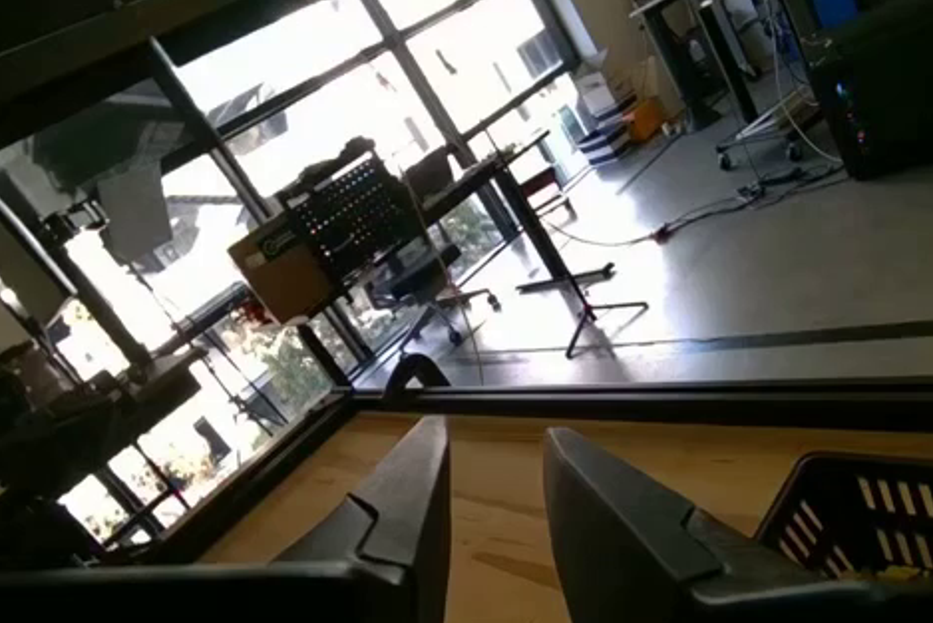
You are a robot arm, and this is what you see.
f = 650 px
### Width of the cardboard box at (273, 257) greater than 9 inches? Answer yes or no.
yes

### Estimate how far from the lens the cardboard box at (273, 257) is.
248.8 centimetres

